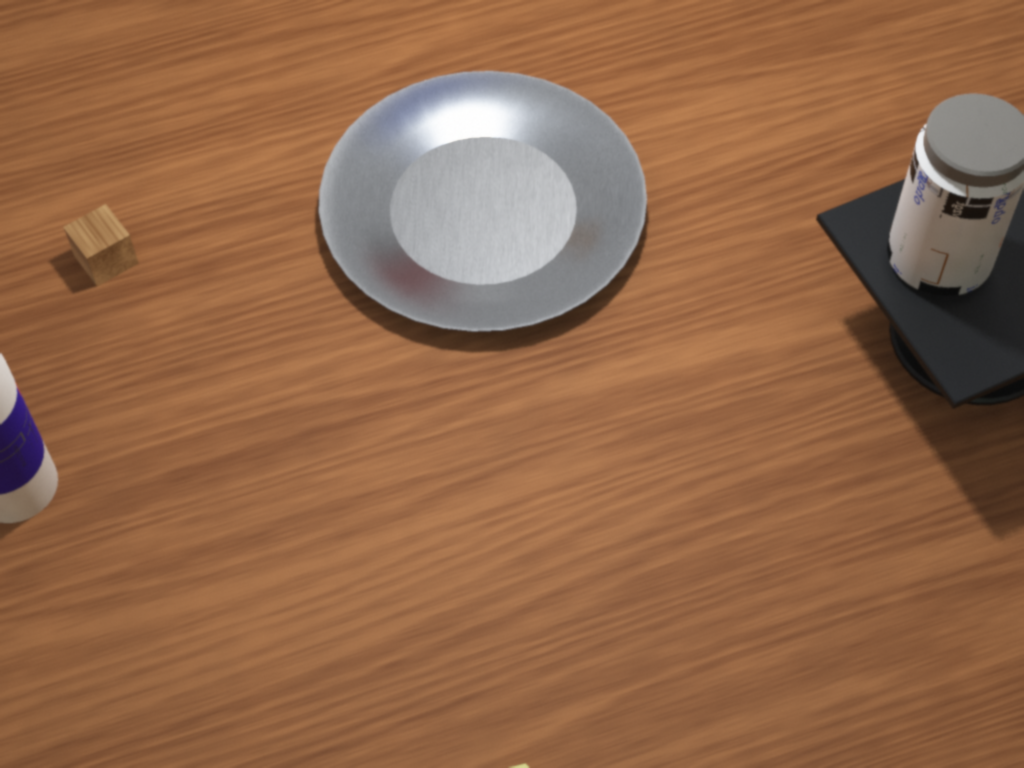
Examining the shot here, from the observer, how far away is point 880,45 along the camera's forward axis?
4.680 feet

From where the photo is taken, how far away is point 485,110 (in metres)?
1.380

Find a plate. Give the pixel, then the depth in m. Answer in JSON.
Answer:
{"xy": [482, 200], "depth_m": 1.341}

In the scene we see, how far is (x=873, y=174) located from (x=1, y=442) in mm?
680

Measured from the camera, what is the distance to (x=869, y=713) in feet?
3.687

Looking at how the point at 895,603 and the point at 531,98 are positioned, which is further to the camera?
the point at 531,98

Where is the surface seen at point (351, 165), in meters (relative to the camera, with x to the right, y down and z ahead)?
(-0.123, -0.168, 1.345)

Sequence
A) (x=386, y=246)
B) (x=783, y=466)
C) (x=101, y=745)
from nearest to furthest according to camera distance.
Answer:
(x=101, y=745), (x=783, y=466), (x=386, y=246)

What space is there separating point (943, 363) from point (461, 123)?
1.446ft

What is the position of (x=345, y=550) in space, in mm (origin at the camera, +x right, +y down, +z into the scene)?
(-113, 113, 1189)

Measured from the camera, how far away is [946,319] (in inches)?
45.74

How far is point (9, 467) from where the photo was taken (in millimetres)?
1147

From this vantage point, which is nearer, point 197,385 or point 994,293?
point 994,293

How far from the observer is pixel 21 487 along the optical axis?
1171 millimetres

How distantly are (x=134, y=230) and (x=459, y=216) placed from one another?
0.813 feet

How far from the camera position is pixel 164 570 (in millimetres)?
1182

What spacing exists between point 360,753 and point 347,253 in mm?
381

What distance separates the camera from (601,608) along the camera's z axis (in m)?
1.164
